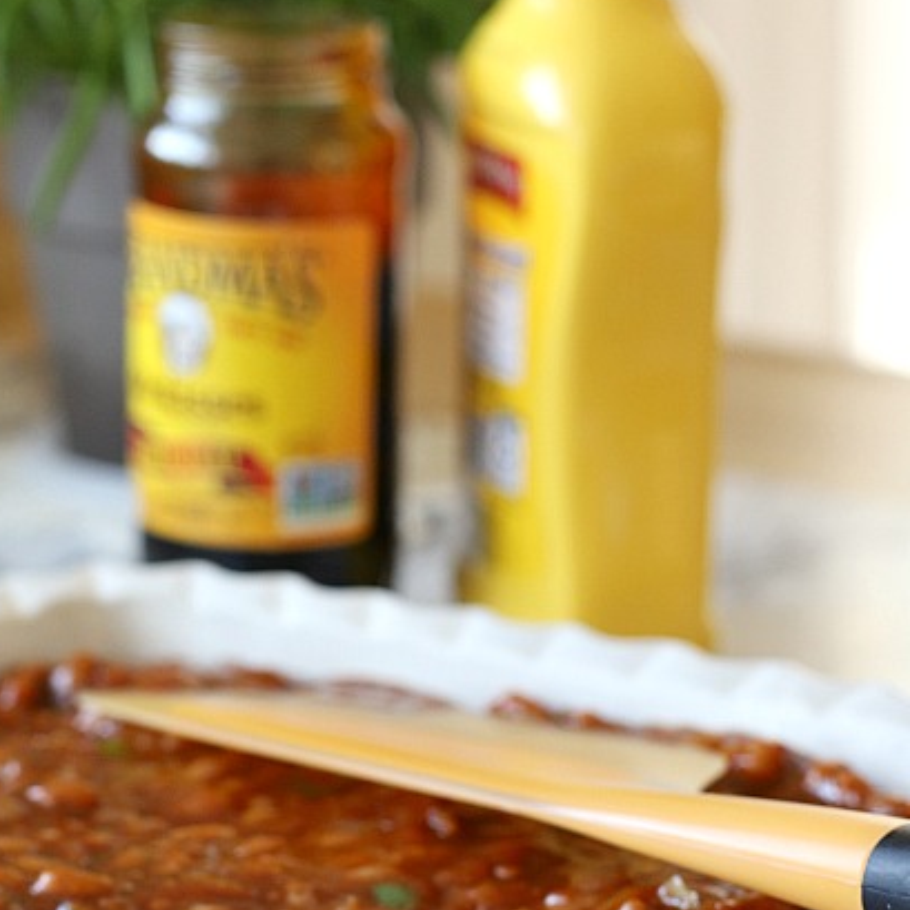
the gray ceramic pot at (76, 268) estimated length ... 11 centimetres
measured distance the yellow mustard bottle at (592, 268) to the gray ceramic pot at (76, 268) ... 21 centimetres
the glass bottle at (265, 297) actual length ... 14 centimetres
